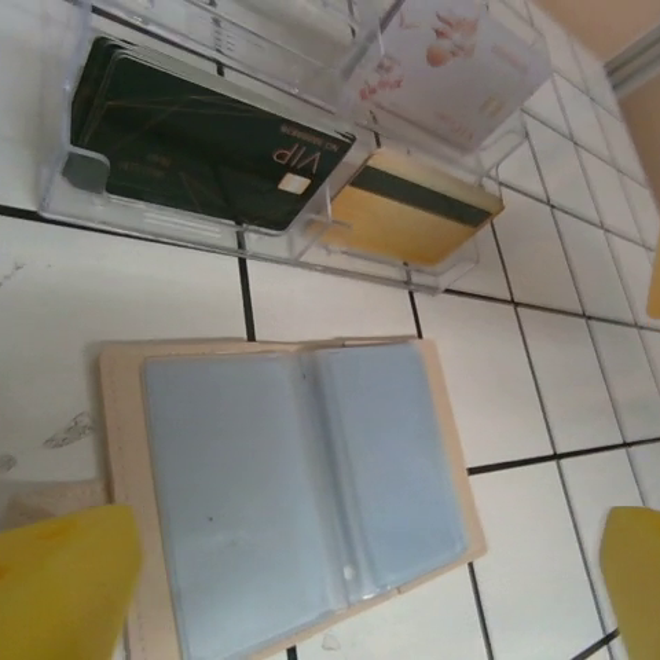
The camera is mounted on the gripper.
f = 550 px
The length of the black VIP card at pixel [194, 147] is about 0.090 meters.
